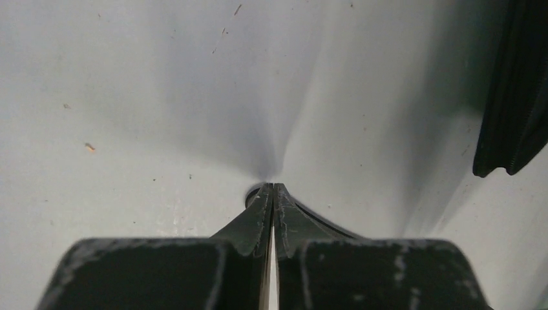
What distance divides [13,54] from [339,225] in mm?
185

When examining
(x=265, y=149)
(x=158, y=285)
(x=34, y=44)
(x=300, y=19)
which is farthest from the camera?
(x=265, y=149)

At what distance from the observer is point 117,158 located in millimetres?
125

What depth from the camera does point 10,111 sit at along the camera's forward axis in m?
0.105

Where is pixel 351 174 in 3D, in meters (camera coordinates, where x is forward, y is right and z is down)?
(0.174, 0.048, 0.012)

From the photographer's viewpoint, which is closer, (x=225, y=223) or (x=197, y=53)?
(x=197, y=53)

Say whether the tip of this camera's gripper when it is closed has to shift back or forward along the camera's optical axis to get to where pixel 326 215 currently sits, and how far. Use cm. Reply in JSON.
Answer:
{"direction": "forward", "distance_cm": 3.3}

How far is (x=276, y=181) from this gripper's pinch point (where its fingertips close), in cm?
1.0

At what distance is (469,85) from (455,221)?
121 mm

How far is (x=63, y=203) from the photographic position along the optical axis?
0.125m

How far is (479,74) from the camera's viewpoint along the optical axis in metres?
0.175

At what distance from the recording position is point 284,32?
0.413 feet

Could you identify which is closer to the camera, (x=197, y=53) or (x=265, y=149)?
(x=197, y=53)

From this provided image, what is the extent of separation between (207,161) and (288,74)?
0.059 meters

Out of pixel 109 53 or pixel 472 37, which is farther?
pixel 472 37

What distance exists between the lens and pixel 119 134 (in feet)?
0.398

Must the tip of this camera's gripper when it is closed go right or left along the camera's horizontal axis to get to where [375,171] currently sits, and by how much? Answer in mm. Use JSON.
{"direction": "right", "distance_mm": 66}

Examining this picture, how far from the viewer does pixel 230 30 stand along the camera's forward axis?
0.118 metres

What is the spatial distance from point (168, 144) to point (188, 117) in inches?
0.64

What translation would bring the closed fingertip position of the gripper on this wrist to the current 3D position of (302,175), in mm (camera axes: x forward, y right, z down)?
(13, 17, -7)

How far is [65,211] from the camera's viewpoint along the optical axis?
12.7 centimetres

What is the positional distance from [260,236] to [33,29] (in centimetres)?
10.7

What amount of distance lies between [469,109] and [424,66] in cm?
5.6

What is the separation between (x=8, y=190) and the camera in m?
0.116

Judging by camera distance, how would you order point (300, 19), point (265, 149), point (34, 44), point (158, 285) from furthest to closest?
point (265, 149), point (300, 19), point (34, 44), point (158, 285)

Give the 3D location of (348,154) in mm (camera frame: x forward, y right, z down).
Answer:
(167, 44, 0)

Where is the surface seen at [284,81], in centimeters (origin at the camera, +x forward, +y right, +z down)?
(13.5, 0.4, -3.6)
